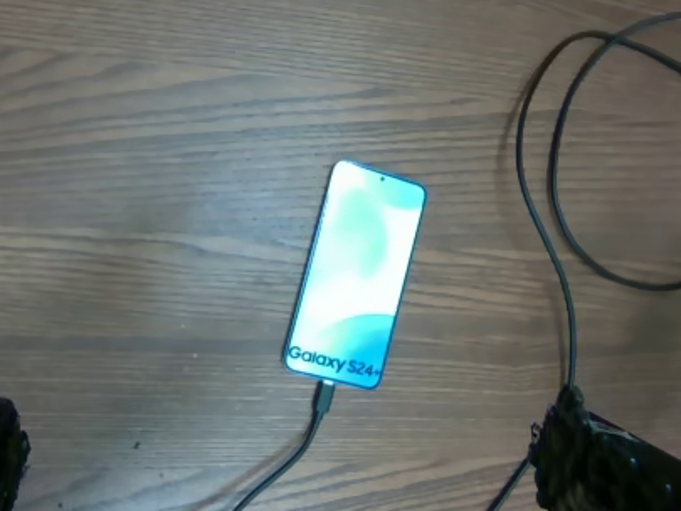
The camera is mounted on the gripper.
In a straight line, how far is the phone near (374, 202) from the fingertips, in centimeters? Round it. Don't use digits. Thirty-two centimetres.
